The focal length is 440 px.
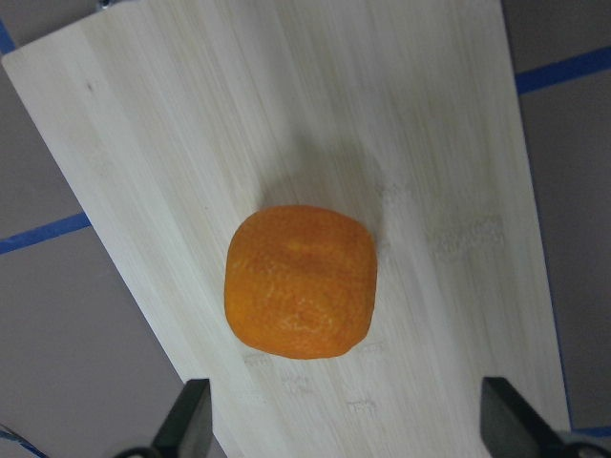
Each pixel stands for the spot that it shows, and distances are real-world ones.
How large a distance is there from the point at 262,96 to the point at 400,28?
0.232 ft

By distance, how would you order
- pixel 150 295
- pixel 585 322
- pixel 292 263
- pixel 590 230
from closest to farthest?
pixel 292 263, pixel 590 230, pixel 585 322, pixel 150 295

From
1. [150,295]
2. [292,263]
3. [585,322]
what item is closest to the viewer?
[292,263]

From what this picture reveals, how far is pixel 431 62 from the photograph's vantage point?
0.198 m

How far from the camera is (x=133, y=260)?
0.890ft

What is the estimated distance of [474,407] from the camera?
11.05 inches

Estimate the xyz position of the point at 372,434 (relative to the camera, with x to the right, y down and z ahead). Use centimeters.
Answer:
(4.5, 14.1, 30.6)

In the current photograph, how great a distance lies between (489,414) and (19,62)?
270mm

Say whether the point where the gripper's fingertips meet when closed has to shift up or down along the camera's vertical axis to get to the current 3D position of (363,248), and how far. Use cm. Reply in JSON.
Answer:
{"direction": "up", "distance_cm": 5.0}

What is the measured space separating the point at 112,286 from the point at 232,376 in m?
0.101

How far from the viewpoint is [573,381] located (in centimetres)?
26.9

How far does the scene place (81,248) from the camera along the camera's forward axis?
0.940ft

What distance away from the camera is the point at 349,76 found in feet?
0.674

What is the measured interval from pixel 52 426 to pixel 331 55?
0.383 m

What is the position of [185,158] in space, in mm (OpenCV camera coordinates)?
(-65, -38, 236)

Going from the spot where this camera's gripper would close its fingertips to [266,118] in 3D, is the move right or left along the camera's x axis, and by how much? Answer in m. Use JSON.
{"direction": "left", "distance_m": 0.033}

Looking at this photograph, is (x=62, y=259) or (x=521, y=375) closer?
(x=521, y=375)

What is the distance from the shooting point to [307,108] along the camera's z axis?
21.4 centimetres

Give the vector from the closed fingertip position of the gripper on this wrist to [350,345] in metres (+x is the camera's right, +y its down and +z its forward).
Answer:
(0.006, -0.007, 0.034)

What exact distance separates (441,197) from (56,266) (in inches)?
9.86

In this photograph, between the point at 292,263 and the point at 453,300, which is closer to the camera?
the point at 292,263

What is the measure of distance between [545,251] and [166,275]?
217 mm

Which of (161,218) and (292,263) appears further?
(161,218)

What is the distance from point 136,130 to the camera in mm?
234

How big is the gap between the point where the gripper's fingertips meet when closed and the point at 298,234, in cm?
6.5

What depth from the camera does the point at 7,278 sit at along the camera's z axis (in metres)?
0.309

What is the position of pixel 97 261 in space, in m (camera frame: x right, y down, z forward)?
(-0.137, 0.020, 0.289)
